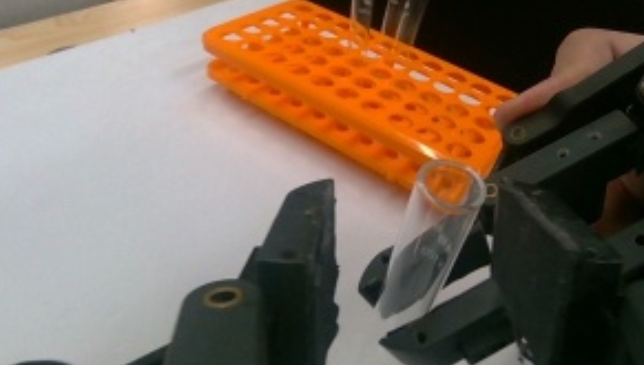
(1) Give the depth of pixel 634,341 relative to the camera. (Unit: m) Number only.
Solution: 0.063
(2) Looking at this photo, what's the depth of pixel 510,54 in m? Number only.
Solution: 0.977
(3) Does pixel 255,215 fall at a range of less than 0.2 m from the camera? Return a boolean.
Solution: false
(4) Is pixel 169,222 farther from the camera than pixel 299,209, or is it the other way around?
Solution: pixel 169,222
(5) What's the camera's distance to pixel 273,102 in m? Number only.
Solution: 0.376
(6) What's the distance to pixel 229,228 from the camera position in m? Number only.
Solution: 0.298
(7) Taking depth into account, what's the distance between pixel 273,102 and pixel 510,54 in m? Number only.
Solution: 0.766
